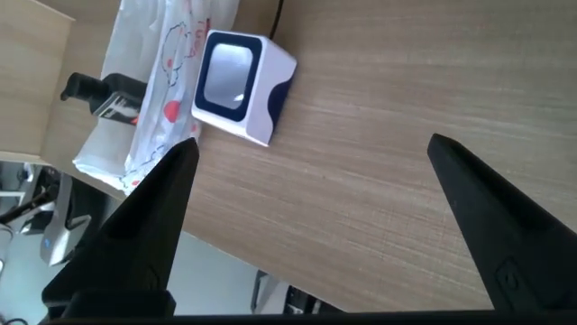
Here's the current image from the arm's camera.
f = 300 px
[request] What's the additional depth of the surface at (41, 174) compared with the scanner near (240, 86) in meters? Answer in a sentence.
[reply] It's 1.415 metres farther away.
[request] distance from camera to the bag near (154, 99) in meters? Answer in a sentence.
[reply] I'd say 0.344 metres.
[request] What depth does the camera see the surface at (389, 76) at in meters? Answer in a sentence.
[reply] I'd estimate 0.280 metres.
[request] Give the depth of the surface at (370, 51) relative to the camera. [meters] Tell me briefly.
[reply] Looks like 0.292 metres.
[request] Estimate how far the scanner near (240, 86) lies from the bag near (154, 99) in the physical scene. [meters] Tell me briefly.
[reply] 0.112 metres or so.
